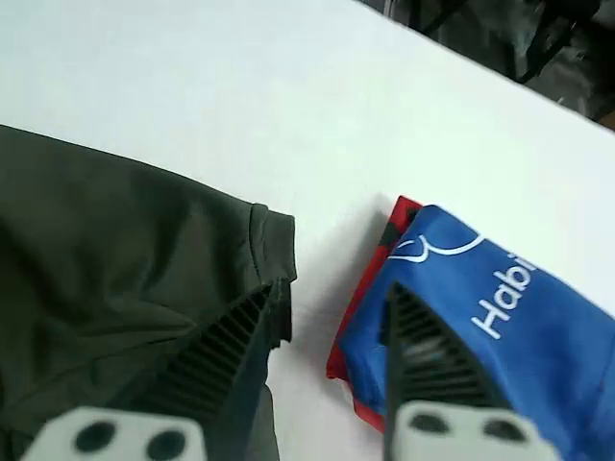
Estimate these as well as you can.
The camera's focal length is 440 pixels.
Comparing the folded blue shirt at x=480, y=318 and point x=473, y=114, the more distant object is point x=473, y=114.
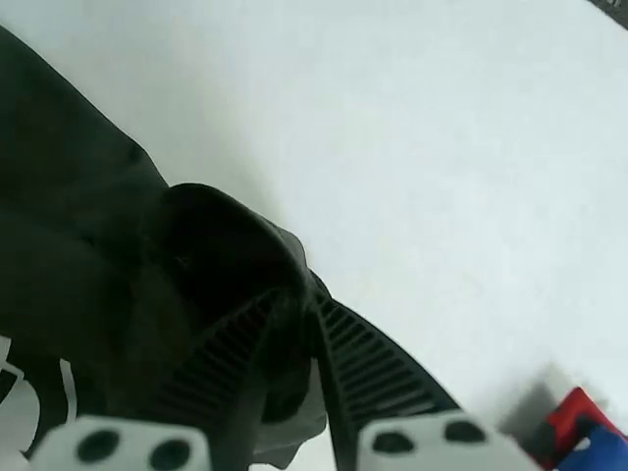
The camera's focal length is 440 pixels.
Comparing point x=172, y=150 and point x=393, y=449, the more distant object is point x=172, y=150.
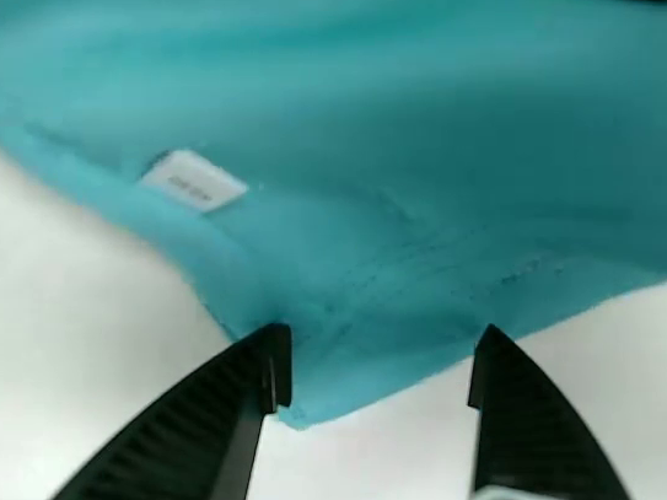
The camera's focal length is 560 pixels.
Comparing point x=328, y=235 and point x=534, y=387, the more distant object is point x=328, y=235.
